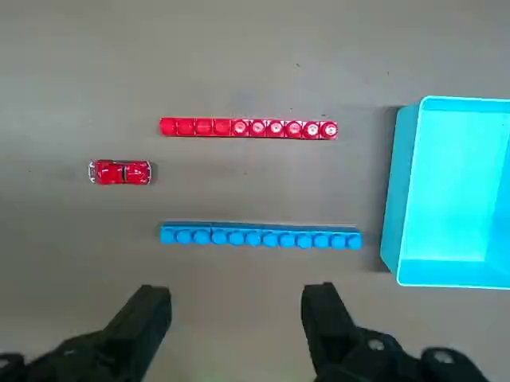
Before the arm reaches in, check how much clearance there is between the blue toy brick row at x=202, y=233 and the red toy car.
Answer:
8 cm
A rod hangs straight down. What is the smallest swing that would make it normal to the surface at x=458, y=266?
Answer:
82°
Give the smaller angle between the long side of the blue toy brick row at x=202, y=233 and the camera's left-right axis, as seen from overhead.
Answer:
2°
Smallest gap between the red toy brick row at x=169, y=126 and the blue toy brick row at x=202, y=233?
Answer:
16 cm
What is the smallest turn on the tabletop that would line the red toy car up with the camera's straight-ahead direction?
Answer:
86°
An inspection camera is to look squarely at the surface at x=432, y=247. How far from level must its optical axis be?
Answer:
89°
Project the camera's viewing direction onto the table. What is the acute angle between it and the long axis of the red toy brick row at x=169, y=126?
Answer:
85°
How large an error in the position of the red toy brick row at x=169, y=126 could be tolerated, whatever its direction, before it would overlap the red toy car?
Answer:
6 cm
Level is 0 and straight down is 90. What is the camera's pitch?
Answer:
80°
